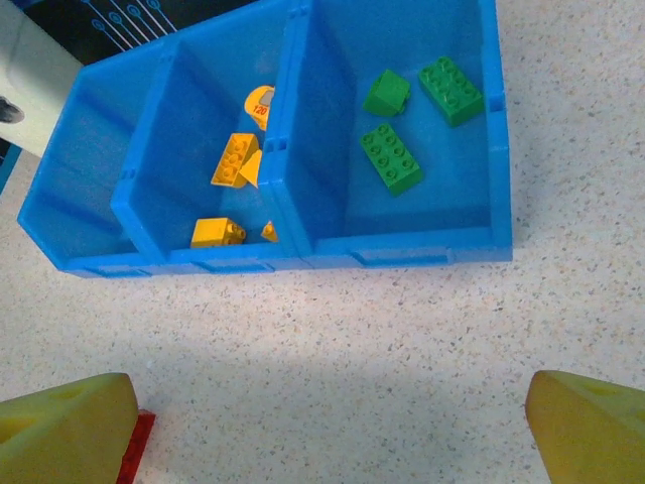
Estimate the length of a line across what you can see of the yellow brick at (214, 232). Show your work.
Real size ≈ 4.9 cm
Opposite edges: (194, 234), (243, 230)
Size in the image = √((243 − 194)² + (234 − 230)²) = 49 px
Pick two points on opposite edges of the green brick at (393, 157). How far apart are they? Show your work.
Real size ≈ 3.0 cm
Opposite edges: (376, 168), (406, 149)
Size in the image = √((406 − 376)² + (168 − 149)²) = 36 px
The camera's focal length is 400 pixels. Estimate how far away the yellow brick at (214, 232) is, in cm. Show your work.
Distance = focal length × real size ÷ size in the image = 400 × 4.9 ÷ 49 = 40.0 cm
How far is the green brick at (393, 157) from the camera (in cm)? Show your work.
Distance = focal length × real size ÷ size in the image = 400 × 3.0 ÷ 36 = 33.3 cm
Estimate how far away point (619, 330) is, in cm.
25.6
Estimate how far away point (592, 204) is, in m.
0.290
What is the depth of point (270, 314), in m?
0.368
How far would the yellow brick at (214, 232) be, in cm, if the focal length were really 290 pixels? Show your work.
Distance = focal length × real size ÷ size in the image = 290 × 4.9 ÷ 49 = 29.0 cm
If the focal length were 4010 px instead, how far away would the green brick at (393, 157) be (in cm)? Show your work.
Distance = focal length × real size ÷ size in the image = 4010 × 3.0 ÷ 36 = 334.2 cm
